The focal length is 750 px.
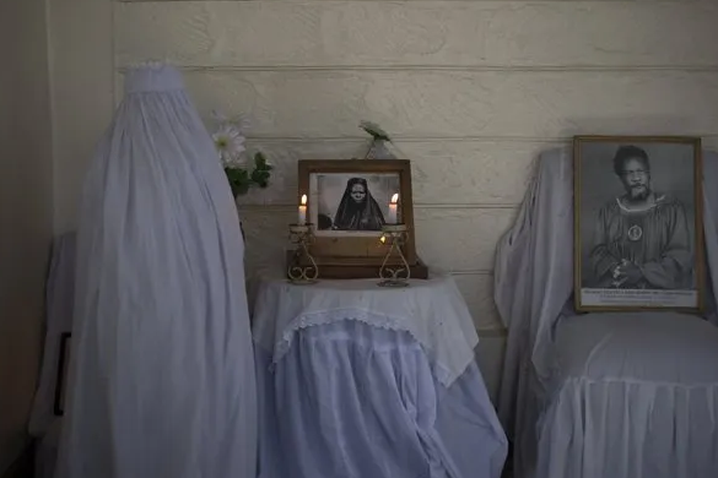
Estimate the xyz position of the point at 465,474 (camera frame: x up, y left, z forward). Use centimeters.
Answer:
(-69, -31, 218)

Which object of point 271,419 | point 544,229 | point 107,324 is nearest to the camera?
point 107,324

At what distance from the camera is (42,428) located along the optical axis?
2.32 meters

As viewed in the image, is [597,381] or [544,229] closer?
[597,381]

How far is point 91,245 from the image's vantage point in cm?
186

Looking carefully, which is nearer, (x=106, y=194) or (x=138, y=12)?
(x=106, y=194)

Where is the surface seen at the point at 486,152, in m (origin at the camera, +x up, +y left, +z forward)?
(0.31, -0.46, 2.70)

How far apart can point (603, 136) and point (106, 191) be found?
1676 mm

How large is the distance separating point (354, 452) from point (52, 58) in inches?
66.7

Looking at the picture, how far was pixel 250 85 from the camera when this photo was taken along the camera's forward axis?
265 cm

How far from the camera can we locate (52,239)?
258cm

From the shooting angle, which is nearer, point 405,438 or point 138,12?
point 405,438

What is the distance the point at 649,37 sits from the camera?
8.79 feet

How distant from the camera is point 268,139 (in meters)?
2.67

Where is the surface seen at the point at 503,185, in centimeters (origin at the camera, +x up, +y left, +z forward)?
(19, -53, 272)

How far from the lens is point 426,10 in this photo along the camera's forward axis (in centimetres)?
264

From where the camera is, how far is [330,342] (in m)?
2.10

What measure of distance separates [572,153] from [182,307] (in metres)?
1.49

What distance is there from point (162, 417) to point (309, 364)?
1.46 feet

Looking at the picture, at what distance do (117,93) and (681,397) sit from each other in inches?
81.3

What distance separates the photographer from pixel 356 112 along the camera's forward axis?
2.67m

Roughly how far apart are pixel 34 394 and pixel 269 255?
2.95 feet

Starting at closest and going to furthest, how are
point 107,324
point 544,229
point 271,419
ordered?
point 107,324
point 271,419
point 544,229
